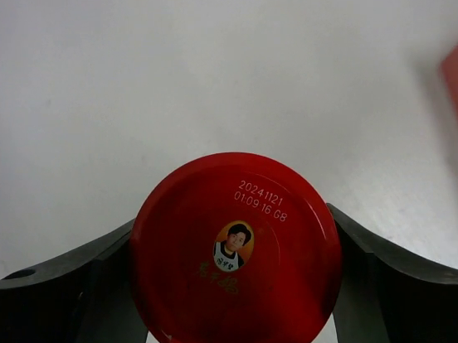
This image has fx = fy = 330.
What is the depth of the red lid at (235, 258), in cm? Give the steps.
Actual size ≈ 6.2 cm
Edges: (133, 259), (340, 257)
Size in the image = √((340 − 133)² + (259 − 257)²) = 207 px
Distance = focal length × actual size / size in the image = 330 × 6.2 / 207 = 9.9 cm
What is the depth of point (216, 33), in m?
0.313
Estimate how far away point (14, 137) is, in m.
0.305
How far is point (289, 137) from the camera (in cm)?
29.1
